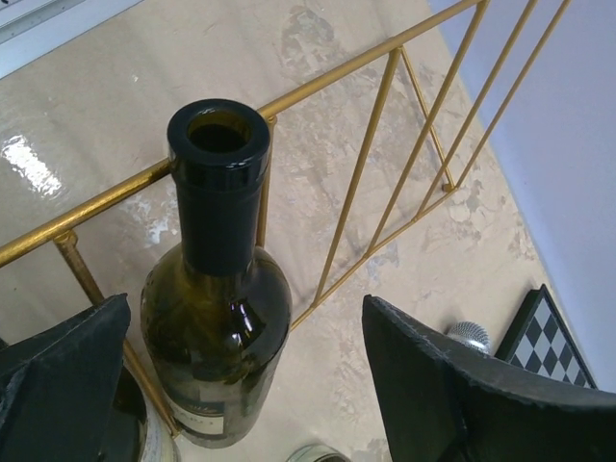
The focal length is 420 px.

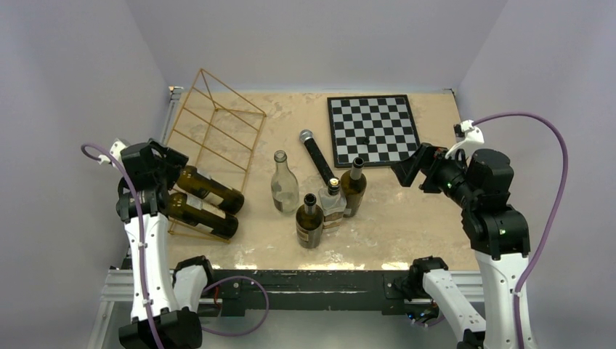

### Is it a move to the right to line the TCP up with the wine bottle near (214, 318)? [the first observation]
No.

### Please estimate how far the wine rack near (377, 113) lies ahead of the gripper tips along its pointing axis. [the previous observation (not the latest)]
11.8cm.

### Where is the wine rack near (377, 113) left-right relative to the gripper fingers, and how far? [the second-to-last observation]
Right 6.9cm.

